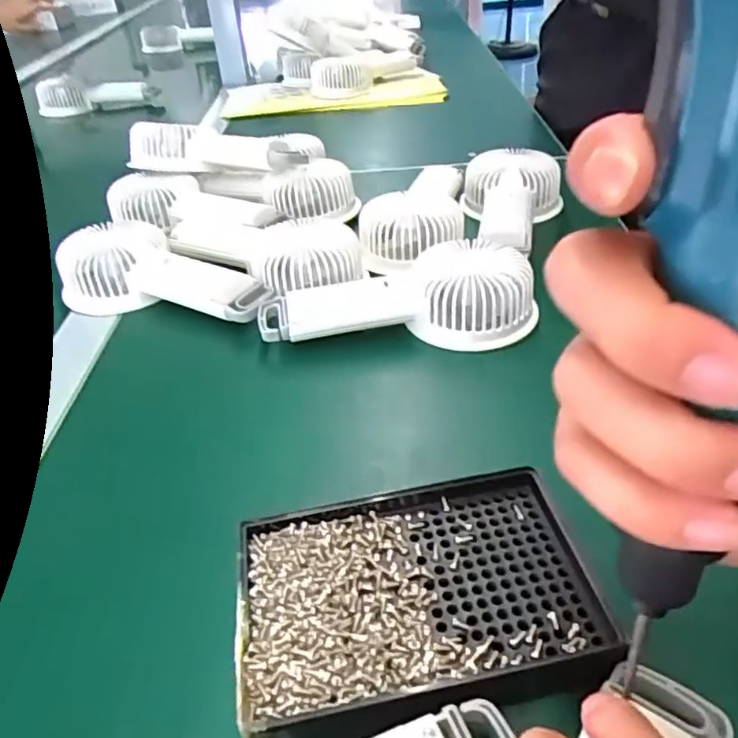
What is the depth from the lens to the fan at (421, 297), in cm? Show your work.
Edge pixels: (258, 309), (539, 311)
True size across the line of sight ~ 19.1 cm
Apparent size = sqrt((539 - 258)**2 + (311 - 309)**2) = 281 px
Focal length ~ 620 px
Distance = focal length * true size / apparent size = 620 * 19.1 / 281 = 42.1 cm
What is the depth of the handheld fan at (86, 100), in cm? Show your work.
Edge pixels: (36, 100), (147, 84)
True size across the line of sight ~ 17.2 cm
Apparent size = sqrt((147 - 36)**2 + (100 - 84)**2) = 112 px
Distance = focal length * true size / apparent size = 620 * 17.2 / 112 = 95.2 cm
